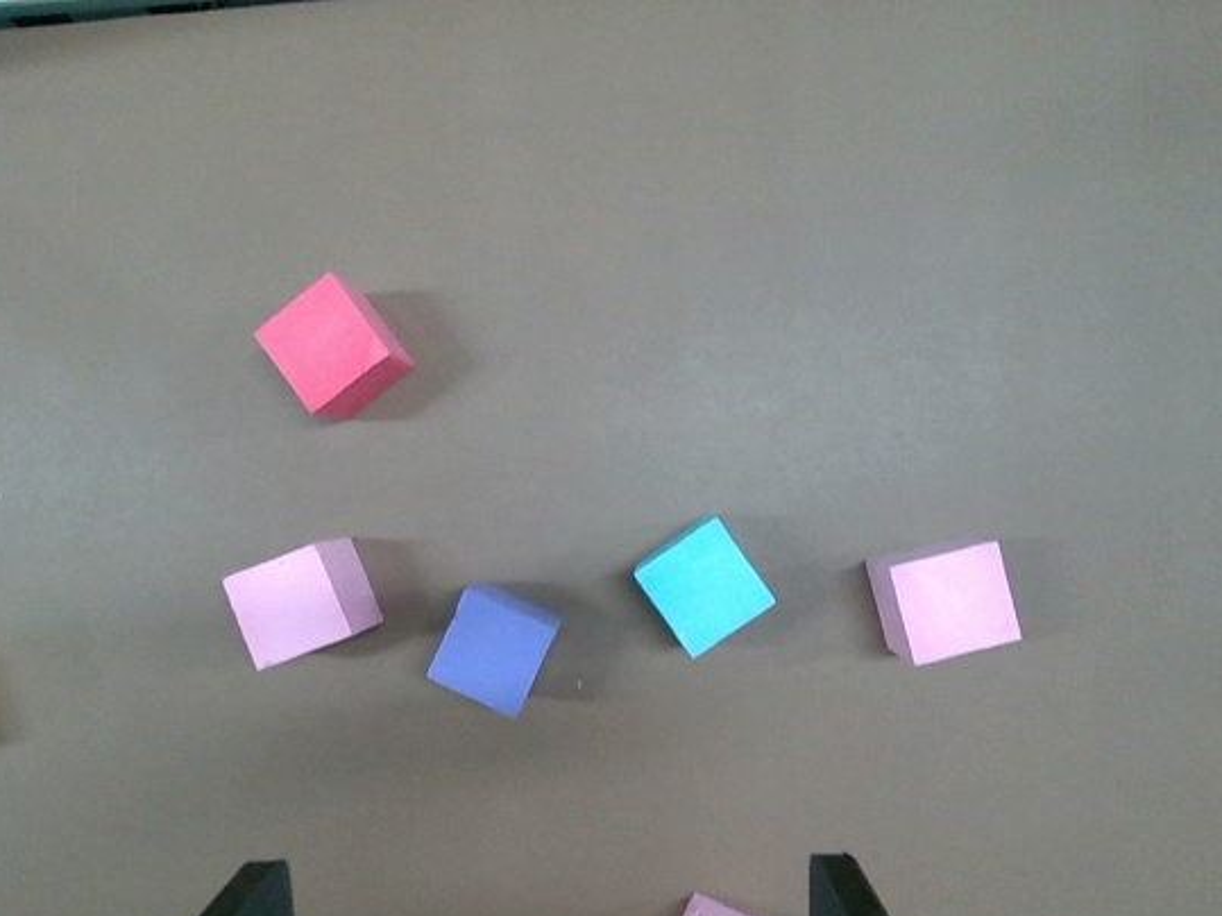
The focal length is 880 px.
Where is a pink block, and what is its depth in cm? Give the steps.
Position in the image: (329, 341)
Opposite edges: (295, 297), (371, 399)
Size in the image = √((371 − 295)² + (399 − 297)²) = 127 px
True size ≈ 7.3 cm
Distance from the camera = focal length × true size ÷ size in the image = 880 × 7.3 ÷ 127 = 50.6 cm
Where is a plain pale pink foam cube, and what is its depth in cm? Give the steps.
Position in the image: (300, 601)
Opposite edges: (238, 625), (365, 578)
Size in the image = √((365 − 238)² + (625 − 578)²) = 135 px
True size ≈ 8.0 cm
Distance from the camera = focal length × true size ÷ size in the image = 880 × 8.0 ÷ 135 = 52.1 cm
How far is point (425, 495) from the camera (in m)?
0.572
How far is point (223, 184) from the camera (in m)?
0.567
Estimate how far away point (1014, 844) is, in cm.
56.2
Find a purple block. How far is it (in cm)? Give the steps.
Position in the image: (497, 640)
Opposite edges: (471, 697), (516, 598)
Size in the image = √((516 − 471)² + (697 − 598)²) = 109 px
True size ≈ 6.4 cm
Distance from the camera = focal length × true size ÷ size in the image = 880 × 6.4 ÷ 109 = 51.7 cm
